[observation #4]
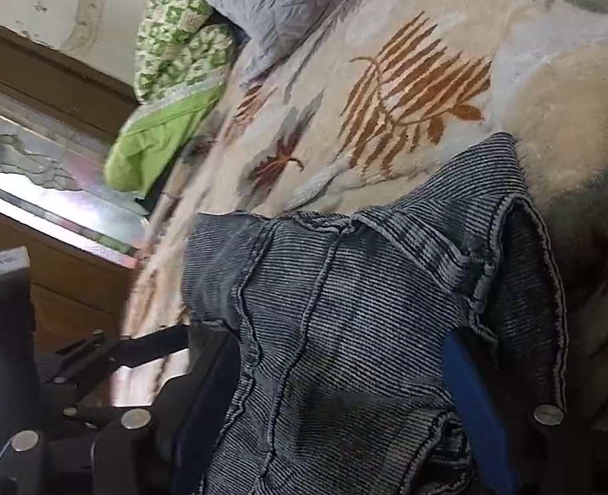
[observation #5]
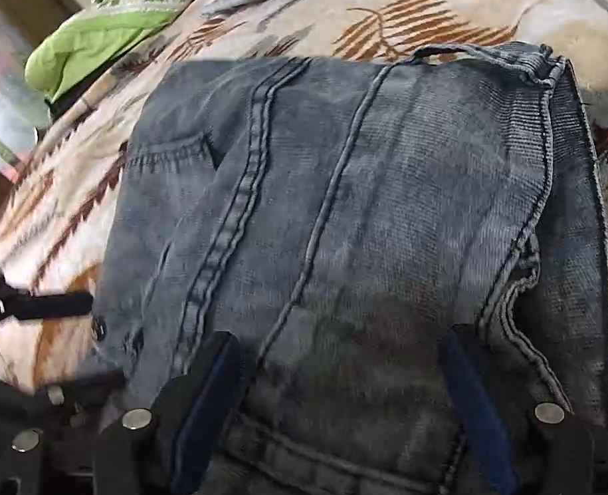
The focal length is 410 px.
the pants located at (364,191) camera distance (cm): 12.6
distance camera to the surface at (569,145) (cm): 11.4
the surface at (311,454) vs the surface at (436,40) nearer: surface at (311,454)
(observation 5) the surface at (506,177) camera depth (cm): 11.2
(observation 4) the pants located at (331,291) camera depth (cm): 14.1
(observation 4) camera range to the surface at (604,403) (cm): 7.8
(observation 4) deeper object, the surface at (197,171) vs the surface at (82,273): surface at (82,273)
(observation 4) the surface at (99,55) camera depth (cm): 120.4
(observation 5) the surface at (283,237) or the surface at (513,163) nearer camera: surface at (513,163)
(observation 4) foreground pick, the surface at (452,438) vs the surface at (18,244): surface at (452,438)
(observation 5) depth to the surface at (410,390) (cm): 9.9
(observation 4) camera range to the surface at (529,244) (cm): 9.8
